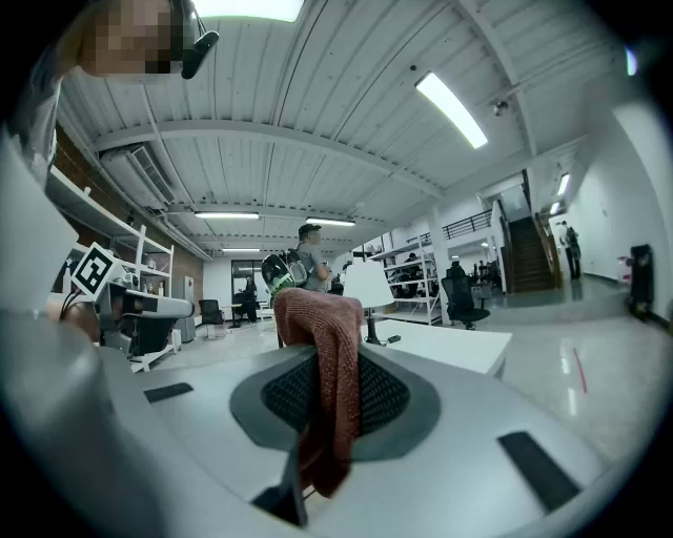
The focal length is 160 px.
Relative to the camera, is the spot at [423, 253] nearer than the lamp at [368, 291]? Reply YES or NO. NO.
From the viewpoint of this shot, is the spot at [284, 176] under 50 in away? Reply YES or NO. NO.
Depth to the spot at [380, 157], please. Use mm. About 2118 mm.
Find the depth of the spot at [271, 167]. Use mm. About 2142 mm.
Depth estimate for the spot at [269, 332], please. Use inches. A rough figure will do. About 153 in.
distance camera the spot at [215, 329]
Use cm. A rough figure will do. About 399 cm.
